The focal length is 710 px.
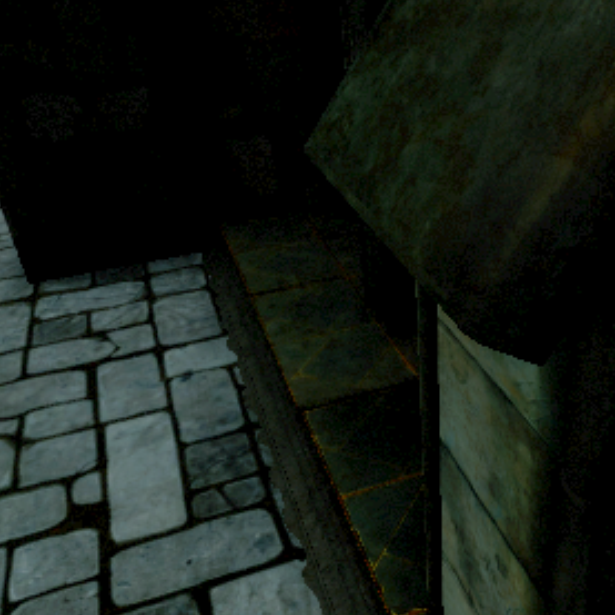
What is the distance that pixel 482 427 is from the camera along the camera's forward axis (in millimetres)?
1821

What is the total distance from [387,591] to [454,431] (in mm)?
1403

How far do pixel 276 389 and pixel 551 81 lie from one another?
13.1 feet

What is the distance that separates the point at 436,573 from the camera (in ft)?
8.31

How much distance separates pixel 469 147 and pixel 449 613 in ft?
6.57

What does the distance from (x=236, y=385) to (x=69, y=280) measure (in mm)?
2595

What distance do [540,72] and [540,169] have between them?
184mm

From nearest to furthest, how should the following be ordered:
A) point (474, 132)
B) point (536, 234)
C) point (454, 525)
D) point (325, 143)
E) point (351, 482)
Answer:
point (536, 234), point (474, 132), point (325, 143), point (454, 525), point (351, 482)

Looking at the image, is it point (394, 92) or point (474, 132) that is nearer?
point (474, 132)

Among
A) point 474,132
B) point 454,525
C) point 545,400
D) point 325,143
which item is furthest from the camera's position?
point 454,525

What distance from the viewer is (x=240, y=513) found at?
4098mm

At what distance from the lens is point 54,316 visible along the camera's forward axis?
21.2 ft

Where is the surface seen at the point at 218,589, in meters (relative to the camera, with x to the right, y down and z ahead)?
(-0.42, 1.44, 3.66)

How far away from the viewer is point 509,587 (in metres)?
1.87

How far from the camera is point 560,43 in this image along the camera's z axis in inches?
40.8

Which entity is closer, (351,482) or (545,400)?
(545,400)

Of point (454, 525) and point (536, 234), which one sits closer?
point (536, 234)

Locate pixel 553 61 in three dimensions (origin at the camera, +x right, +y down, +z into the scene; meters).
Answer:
(0.37, -0.37, 1.03)

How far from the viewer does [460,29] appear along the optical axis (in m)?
1.32

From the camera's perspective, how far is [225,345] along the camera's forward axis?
5.74 meters

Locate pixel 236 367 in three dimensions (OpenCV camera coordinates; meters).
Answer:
(-0.48, 0.46, 5.43)

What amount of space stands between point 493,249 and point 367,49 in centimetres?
85

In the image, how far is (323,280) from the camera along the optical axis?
583cm
